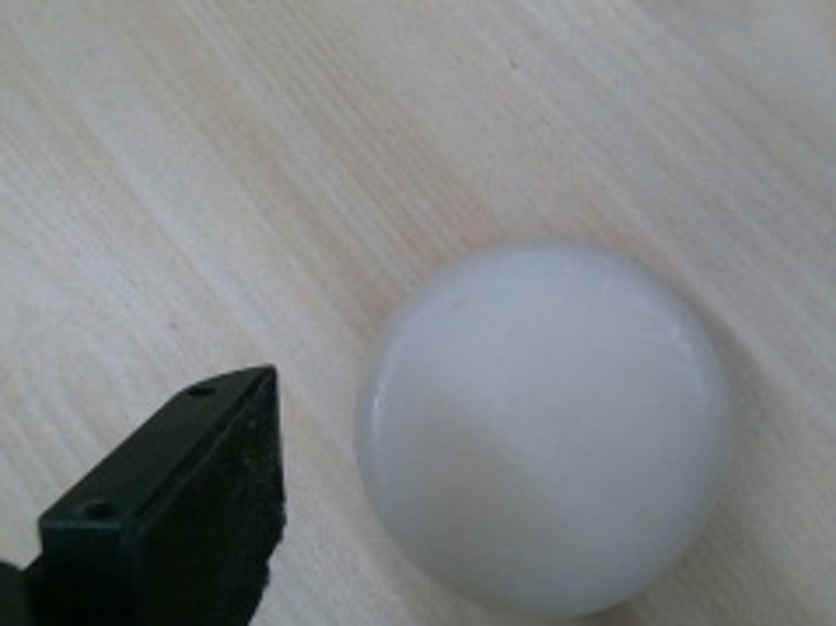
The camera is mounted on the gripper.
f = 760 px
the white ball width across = 0.06 meters
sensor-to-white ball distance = 0.13 meters
